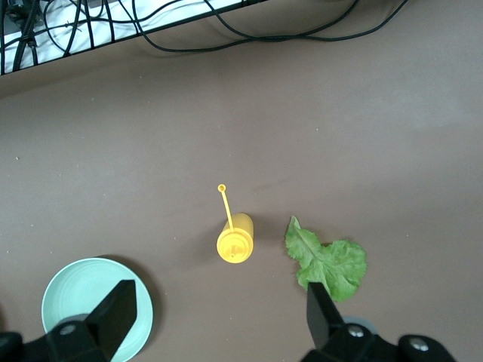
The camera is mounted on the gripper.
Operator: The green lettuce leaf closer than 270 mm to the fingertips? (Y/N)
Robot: N
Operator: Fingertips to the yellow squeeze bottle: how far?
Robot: 205 mm
